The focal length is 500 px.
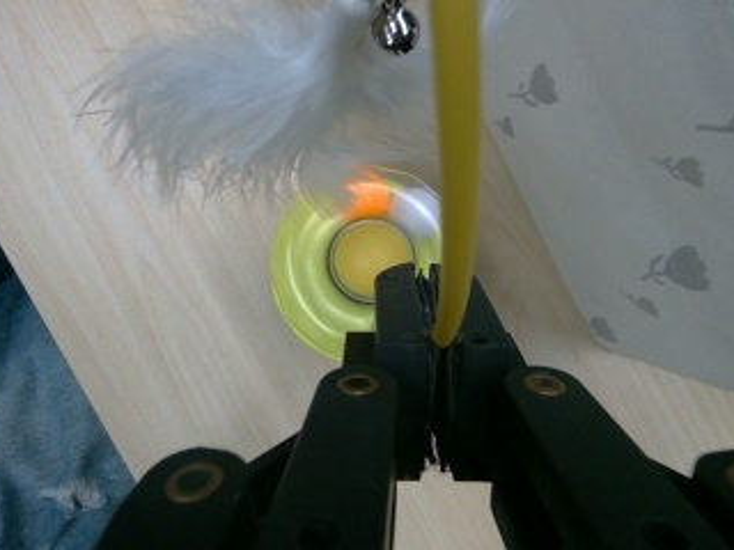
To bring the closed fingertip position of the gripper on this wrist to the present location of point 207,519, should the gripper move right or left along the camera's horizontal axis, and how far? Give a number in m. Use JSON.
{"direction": "left", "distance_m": 0.028}

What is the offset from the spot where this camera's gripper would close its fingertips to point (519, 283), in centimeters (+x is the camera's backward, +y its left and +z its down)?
(-19.3, -8.3, -0.4)

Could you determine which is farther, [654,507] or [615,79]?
[615,79]

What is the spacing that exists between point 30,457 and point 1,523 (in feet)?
0.136

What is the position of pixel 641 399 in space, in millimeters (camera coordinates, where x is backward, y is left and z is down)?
(-313, -175, 80)

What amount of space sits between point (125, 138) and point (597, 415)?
0.297m

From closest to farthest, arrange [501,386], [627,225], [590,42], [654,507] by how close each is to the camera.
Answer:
[654,507] → [501,386] → [590,42] → [627,225]

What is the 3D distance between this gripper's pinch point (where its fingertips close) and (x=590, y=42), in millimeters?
133

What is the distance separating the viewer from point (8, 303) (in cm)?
35.2

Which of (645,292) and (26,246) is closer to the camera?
(645,292)

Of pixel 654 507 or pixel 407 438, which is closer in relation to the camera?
pixel 654 507

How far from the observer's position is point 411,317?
0.093m

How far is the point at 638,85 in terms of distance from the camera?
0.167 metres

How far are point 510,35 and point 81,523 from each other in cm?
36.9

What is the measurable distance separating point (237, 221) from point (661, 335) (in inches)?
9.18

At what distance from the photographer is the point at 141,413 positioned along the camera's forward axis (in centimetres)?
29.3

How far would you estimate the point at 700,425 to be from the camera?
0.315m

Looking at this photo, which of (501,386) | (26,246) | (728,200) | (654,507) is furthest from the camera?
(26,246)

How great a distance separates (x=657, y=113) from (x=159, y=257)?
0.257m

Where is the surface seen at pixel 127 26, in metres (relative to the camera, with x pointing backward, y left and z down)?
(-0.290, 0.139, -0.145)

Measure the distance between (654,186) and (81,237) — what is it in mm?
293

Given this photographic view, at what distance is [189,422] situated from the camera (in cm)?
29.4

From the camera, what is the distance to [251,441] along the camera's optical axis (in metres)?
0.296

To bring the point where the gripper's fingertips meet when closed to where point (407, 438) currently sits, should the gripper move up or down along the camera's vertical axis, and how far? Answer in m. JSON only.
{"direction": "down", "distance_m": 0.019}

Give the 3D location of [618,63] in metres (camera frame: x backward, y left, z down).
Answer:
(-0.170, -0.087, -0.074)

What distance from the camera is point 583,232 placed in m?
0.250

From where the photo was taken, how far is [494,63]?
9.82 inches
